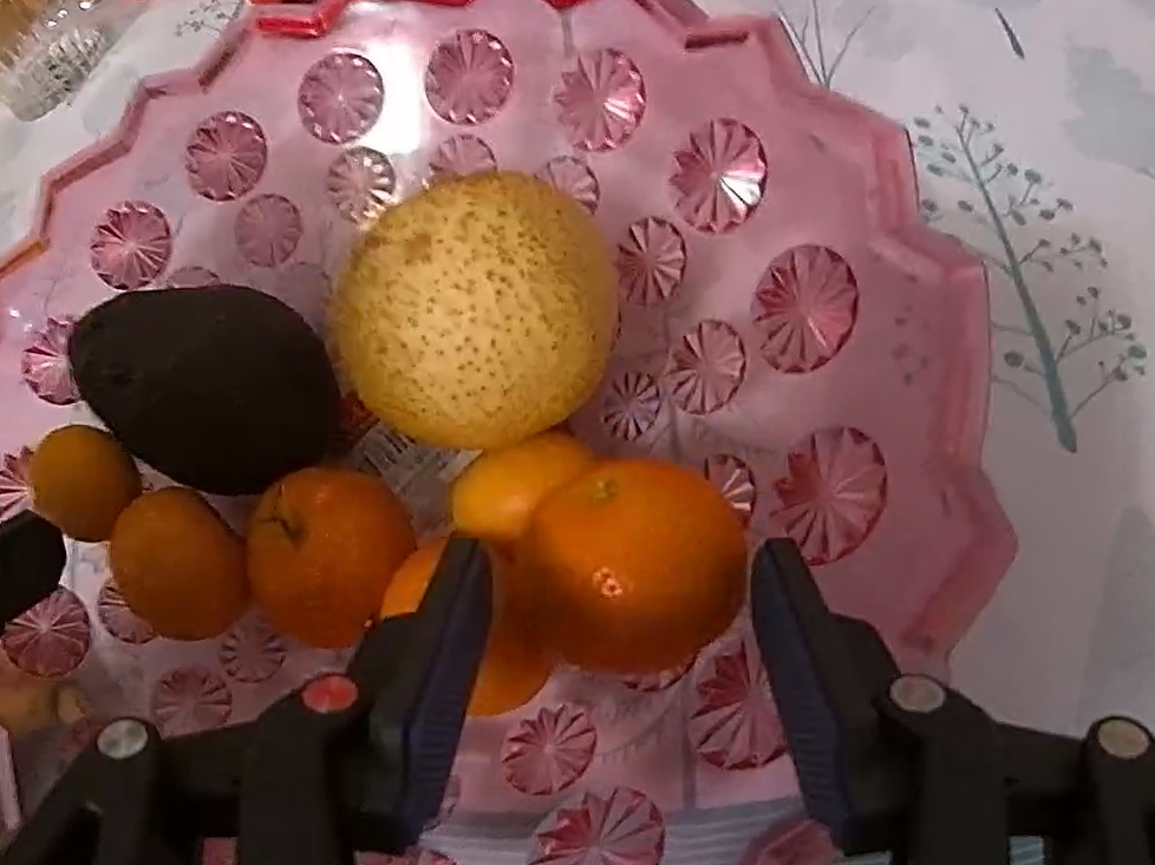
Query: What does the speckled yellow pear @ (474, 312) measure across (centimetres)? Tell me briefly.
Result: The speckled yellow pear @ (474, 312): about 6.5 cm.
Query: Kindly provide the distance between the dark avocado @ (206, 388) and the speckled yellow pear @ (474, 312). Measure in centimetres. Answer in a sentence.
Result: That's roughly 7.5 cm.
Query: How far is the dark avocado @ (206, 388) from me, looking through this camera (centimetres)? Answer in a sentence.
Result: It's 15.2 cm away.
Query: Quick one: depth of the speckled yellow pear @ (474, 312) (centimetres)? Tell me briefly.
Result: Looks like 13.5 cm.
